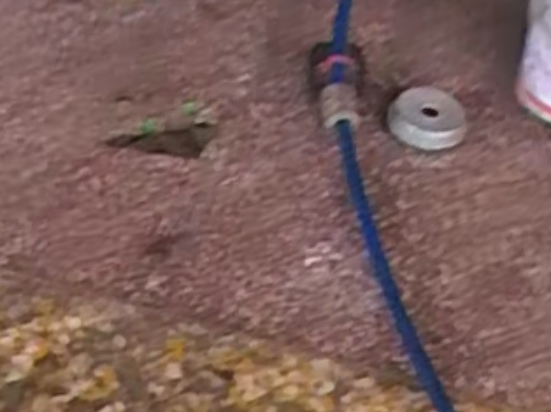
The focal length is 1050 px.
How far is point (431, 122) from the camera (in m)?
0.882
